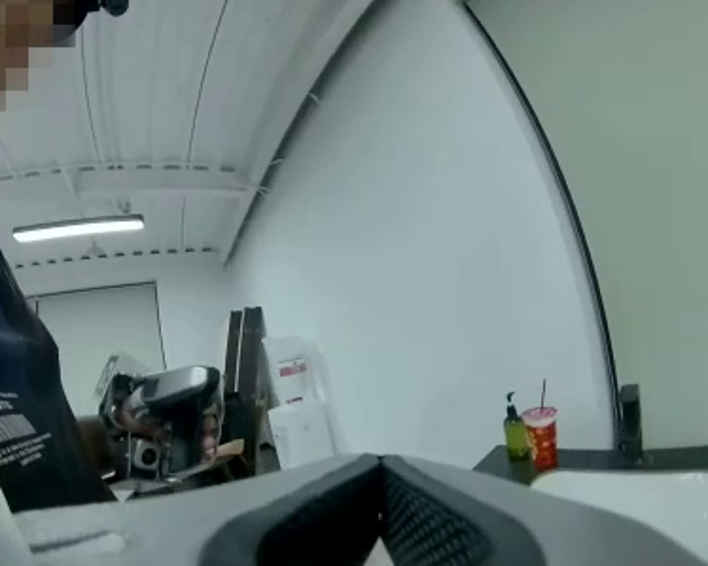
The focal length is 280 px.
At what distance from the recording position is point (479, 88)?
82.2cm

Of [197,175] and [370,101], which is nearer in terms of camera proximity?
[370,101]

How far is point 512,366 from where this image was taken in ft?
2.552

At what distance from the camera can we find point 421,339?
109.2 cm

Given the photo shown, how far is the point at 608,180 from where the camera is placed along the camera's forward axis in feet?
2.012

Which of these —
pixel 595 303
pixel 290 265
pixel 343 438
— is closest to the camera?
pixel 595 303

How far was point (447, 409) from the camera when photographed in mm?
984

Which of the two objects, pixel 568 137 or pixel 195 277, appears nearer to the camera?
pixel 568 137

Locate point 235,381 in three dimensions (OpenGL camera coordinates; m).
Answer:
(-1.142, -0.917, -2.532)

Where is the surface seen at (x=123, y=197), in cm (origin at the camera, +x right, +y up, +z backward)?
(-214.3, 83.2, -227.7)

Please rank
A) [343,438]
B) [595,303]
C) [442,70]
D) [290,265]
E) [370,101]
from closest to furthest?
[595,303], [442,70], [370,101], [343,438], [290,265]

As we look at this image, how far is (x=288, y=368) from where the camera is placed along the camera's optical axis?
1760mm

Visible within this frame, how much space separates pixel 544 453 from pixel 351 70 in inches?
74.14

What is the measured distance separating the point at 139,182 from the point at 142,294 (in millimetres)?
2113

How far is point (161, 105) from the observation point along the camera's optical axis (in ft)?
5.089

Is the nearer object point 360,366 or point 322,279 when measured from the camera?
point 360,366

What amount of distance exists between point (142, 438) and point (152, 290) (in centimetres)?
419.7

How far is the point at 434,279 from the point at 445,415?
0.533 m

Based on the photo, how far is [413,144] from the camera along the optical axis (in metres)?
1.084

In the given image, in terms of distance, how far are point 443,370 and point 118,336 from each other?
409.9 centimetres

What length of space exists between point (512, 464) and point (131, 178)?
2.916 m

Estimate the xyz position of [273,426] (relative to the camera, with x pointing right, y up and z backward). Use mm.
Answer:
(-548, -941, -1721)

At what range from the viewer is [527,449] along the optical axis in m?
0.585
